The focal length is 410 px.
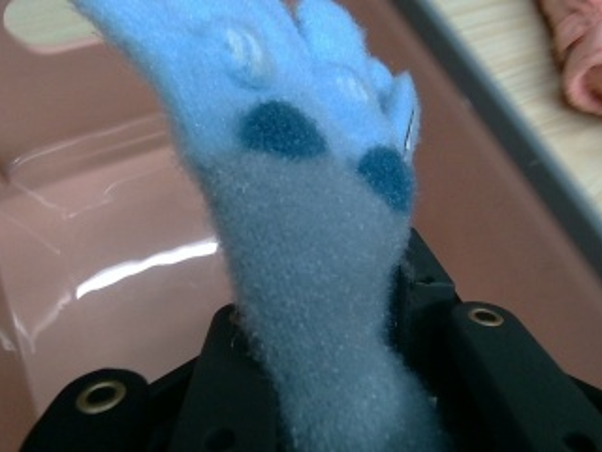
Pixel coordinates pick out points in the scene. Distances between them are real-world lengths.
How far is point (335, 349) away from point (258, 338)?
0.043 ft

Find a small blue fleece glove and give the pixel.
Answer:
[301,189]

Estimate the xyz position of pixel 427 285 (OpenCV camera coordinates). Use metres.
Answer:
(0.024, 0.011, 0.078)

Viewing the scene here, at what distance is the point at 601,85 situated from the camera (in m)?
0.23

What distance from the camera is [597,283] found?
12.3 centimetres

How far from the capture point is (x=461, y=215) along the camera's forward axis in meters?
0.17

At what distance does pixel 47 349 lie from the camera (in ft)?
0.56

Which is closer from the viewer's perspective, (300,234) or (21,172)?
(300,234)

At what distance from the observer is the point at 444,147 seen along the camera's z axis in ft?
0.54

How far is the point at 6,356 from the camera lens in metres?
0.16

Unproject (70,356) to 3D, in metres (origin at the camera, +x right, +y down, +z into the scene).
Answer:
(-0.096, 0.054, 0.170)

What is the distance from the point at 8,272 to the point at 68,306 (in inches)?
1.22

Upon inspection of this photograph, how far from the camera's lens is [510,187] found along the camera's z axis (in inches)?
5.52

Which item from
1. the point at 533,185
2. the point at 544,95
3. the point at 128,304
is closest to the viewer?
the point at 533,185

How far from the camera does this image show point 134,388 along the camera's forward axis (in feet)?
0.21

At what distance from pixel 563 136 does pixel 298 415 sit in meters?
0.26

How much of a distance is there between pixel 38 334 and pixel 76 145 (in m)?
0.09

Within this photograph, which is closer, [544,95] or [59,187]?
[59,187]
